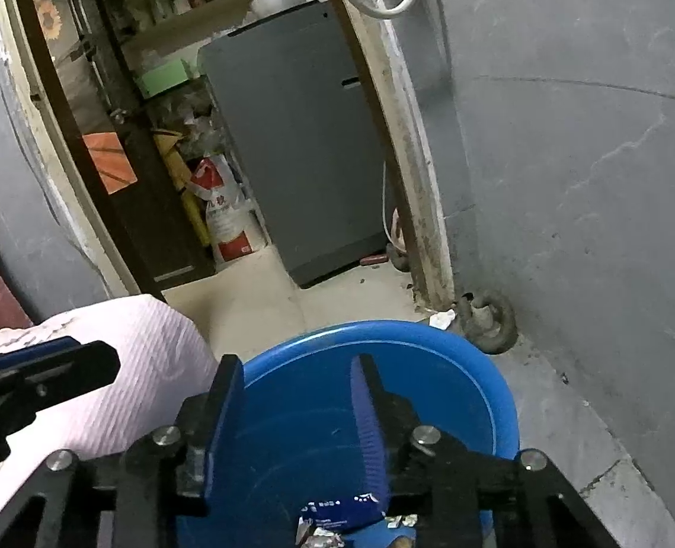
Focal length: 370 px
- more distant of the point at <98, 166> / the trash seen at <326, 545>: The point at <98, 166>
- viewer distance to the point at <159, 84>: 144.8 cm
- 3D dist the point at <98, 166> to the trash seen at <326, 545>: 157.1 cm
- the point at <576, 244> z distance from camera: 51.0 cm
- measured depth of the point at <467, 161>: 74.9 cm
